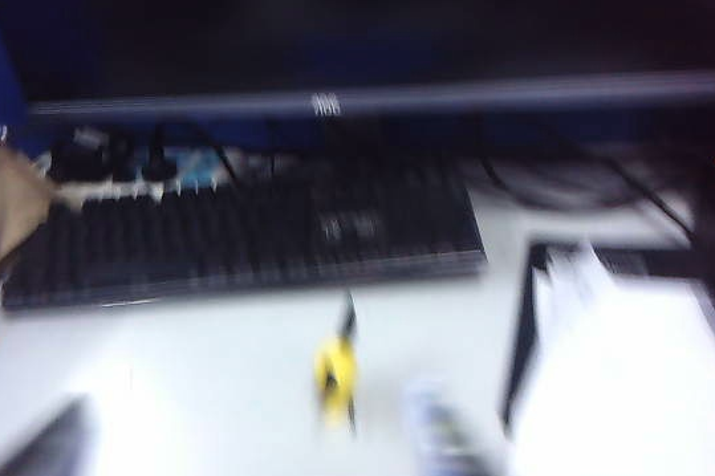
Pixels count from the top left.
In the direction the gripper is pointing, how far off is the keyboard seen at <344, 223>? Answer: Approximately 36.5 centimetres
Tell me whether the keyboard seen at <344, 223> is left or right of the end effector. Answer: Right
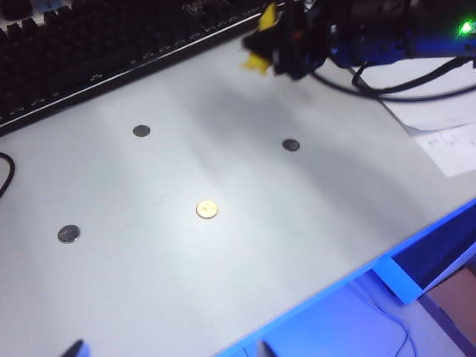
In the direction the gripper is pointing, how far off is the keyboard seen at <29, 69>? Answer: Approximately 37.4 centimetres
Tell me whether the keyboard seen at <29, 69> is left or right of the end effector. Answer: Left
